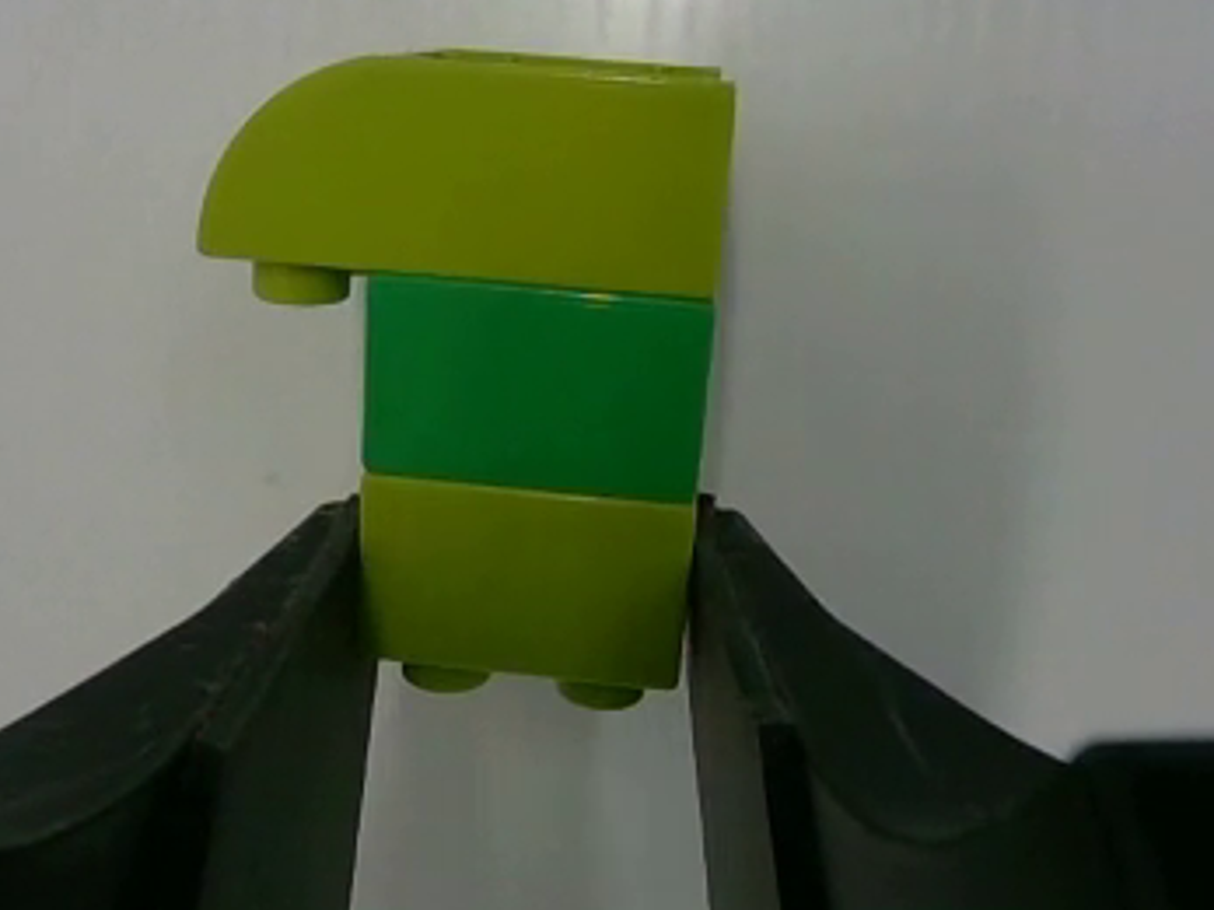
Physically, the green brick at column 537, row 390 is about 30 mm in length.
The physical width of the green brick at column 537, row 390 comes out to 19 mm.
